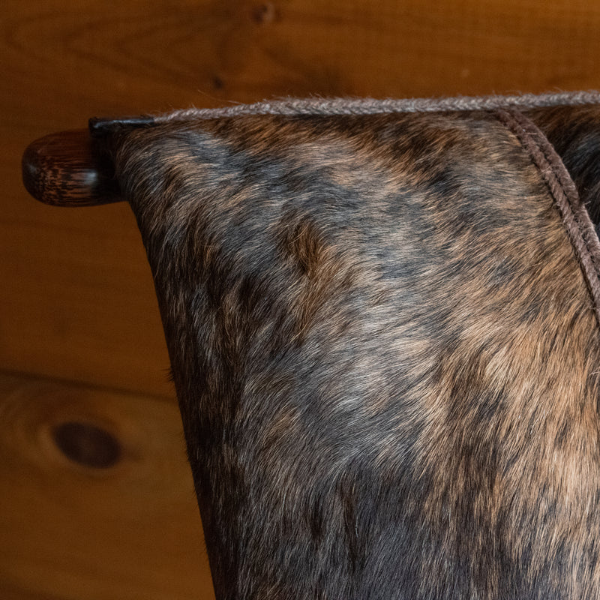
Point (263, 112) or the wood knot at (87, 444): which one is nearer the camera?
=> Point (263, 112) sits closer.
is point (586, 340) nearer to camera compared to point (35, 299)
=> yes
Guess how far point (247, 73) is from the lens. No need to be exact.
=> Its depth is about 33 cm.
